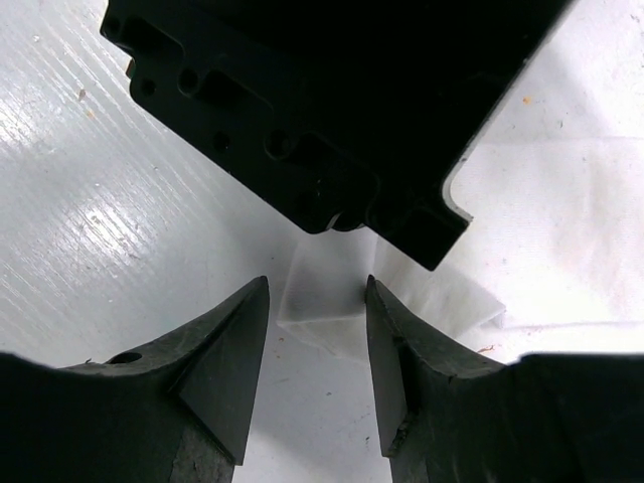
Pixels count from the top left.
Weighing the white sock at [324, 300] against the spot at [343, 132] for camera distance, the nearer is the spot at [343, 132].
Weighing the spot at [67, 275] against the spot at [217, 51] for camera distance, the nearer is the spot at [217, 51].
Weighing the spot at [556, 33] against the spot at [143, 323] for camera distance, the nearer is the spot at [143, 323].
The Euclidean distance from the spot at [556, 33] to the white sock at [324, 300] measures 16 cm.
Seen from the camera, the spot at [337, 333] lies at a depth of 17 cm.
From where the picture was taken, the spot at [528, 271] is about 19 cm away.
